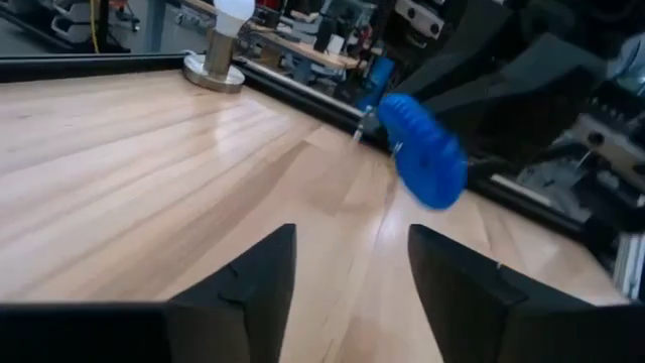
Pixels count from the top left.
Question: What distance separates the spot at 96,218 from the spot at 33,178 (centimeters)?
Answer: Approx. 5.8 centimeters

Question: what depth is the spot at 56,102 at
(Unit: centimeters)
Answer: Approx. 32.0 centimeters

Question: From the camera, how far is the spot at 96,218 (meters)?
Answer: Approx. 0.217 meters

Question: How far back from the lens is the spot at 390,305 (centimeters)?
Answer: Approx. 24.9 centimeters

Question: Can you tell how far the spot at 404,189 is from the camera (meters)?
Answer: Approx. 0.454 meters

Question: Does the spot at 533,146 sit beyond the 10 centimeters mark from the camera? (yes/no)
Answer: Yes

